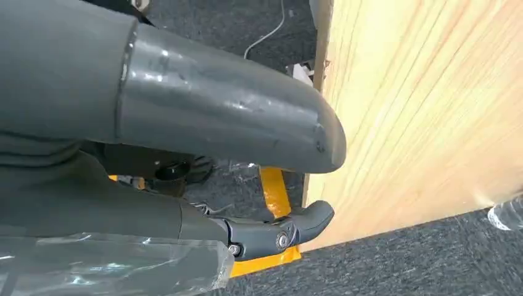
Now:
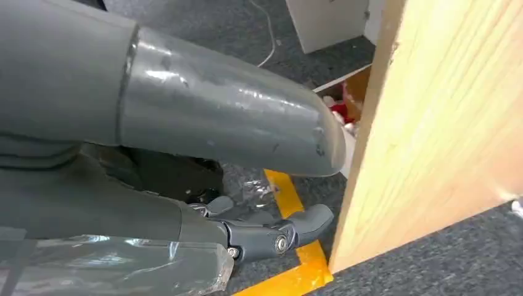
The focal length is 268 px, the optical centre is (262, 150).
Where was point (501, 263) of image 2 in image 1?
[462, 264]
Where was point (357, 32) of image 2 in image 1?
hidden
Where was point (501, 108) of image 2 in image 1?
[461, 125]
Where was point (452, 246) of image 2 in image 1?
[420, 243]
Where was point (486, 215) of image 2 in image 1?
[460, 218]
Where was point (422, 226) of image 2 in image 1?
[392, 221]
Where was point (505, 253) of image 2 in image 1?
[468, 255]
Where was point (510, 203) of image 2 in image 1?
[487, 210]
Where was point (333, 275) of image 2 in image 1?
[301, 254]
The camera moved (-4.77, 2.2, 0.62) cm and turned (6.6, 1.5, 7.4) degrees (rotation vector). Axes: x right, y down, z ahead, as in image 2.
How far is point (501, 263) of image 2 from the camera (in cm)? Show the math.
Same point in image 1: (462, 264)
Lens distortion: small
With the camera's turn undone = (462, 264) rotated by (-6.6, -1.5, -7.4) degrees = (477, 272)
Parallax in x = 477 - 501 = -24 px
Pixels from centre = 477 - 262 = 215 px
Depth = (focal length · move right - pixels from centre · move ahead) / parallax = (268 · (-4.77) - 215 · 0.62) / (-24) = (-1278.36 - 133.3) / (-24) = -1411.66 / (-24) = 58.8 cm
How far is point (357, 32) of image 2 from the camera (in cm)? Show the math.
Same point in image 1: hidden, so can't triangulate
Depth ≈ 112.3 cm
